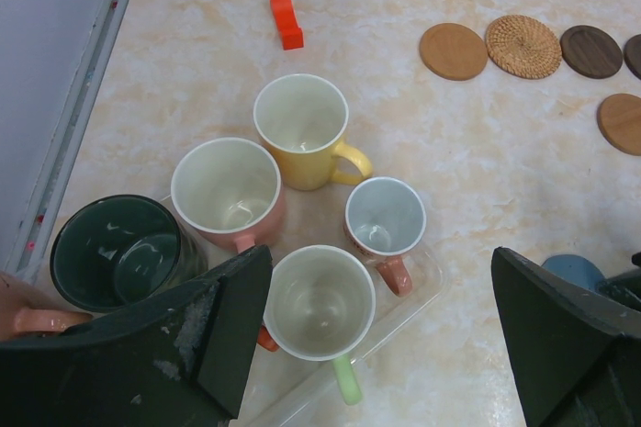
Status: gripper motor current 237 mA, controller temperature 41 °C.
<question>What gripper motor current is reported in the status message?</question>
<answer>The reported gripper motor current is 237 mA.</answer>
<question>For alignment with the yellow cup at pixel (301, 129), would you move the gripper left or right?</question>
<answer>left</answer>
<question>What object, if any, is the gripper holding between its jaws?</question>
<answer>The gripper is not holding anything between its jaws.</answer>
<question>how far do I still have to push forward to be even with the yellow cup at pixel (301, 129)</question>
<answer>24.5cm</answer>
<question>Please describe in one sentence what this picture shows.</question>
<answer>The picture shows a robot gripper's jaws above a pale, marbled surface on which several colourful mugs are gathered, with a number of round coasters to the right.</answer>
<question>Along the gripper's forward direction, how far do the fingertips have left to the dark cup at pixel (120, 252)?</question>
<answer>11.4cm</answer>
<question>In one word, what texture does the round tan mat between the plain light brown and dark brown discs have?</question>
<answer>Woven</answer>
